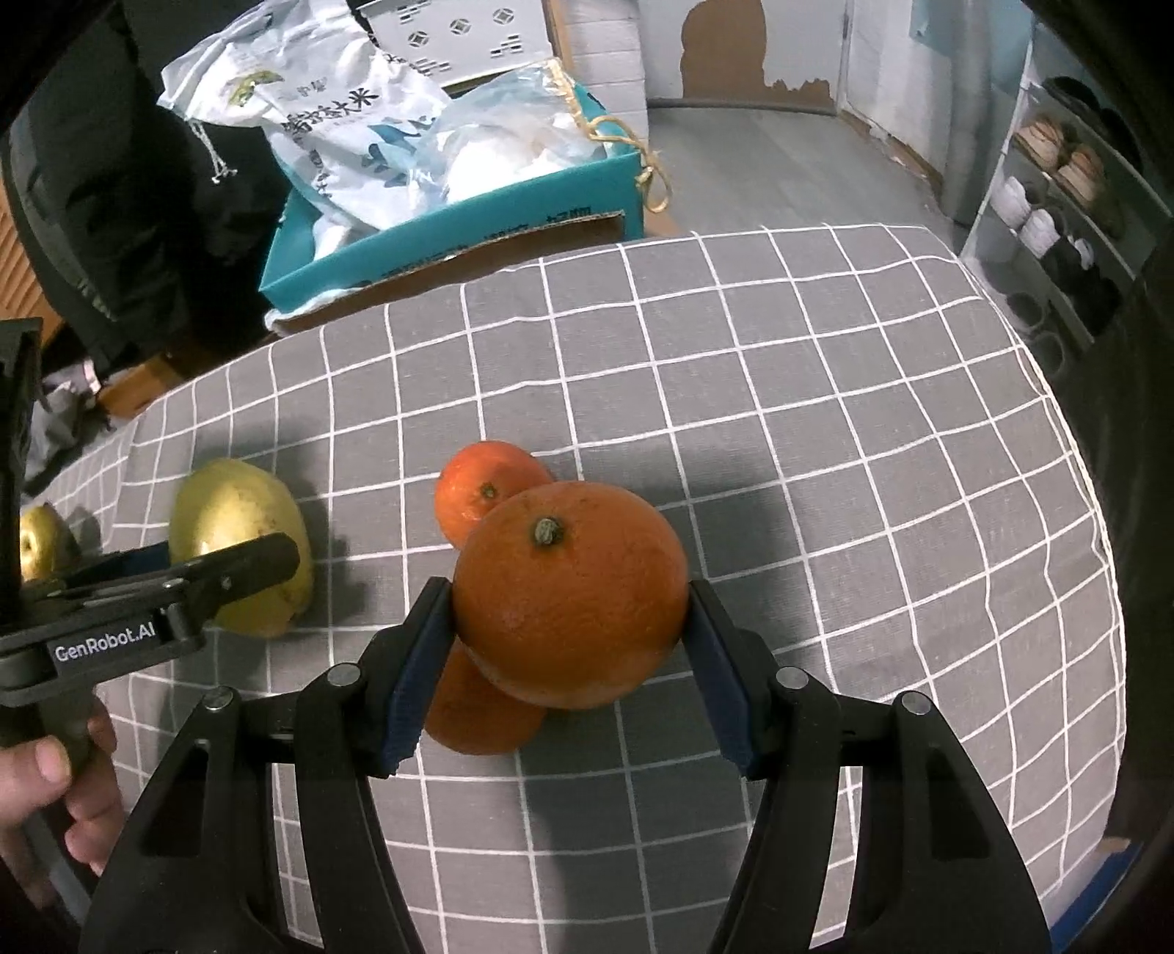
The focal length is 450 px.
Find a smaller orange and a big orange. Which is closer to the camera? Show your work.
Smaller orange: at (486, 472), depth ≈ 14.8 cm
Big orange: at (569, 581), depth ≈ 9.3 cm
Compare the depths: 9.3 < 14.8
Answer: big orange
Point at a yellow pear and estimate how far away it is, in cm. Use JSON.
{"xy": [230, 501], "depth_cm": 14.3}
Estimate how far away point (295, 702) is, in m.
0.068
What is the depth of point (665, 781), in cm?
13.2
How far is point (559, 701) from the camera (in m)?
0.097
